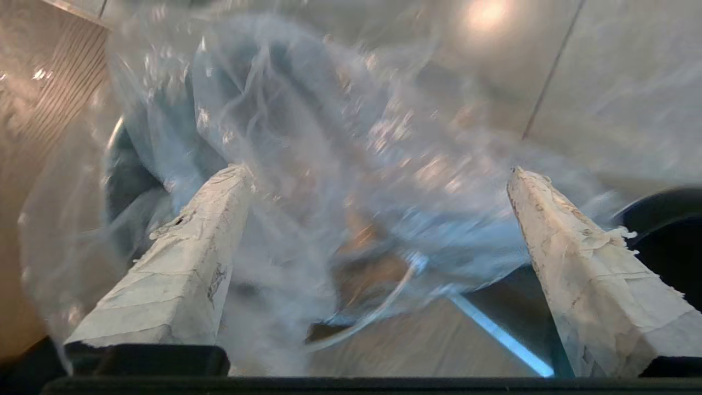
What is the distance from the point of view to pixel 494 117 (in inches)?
20.66

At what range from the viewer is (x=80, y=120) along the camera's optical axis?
1.525 feet

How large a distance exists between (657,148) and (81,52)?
851 millimetres

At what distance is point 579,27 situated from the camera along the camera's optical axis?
525mm

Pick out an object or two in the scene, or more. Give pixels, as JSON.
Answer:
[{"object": "trash bag", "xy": [329, 136]}]

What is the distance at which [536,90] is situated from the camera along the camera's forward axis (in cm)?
52.7

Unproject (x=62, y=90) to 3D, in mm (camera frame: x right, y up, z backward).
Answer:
(-383, 142, -461)

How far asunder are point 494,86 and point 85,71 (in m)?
0.563

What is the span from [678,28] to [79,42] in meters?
0.865

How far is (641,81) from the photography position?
0.545 meters

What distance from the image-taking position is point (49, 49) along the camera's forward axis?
1.493 feet

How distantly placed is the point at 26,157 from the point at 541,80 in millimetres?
724

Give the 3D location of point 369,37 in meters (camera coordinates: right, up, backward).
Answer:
(0.022, 0.228, -0.497)

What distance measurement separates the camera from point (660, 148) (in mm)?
558

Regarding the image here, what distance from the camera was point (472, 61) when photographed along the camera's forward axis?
51.4 cm
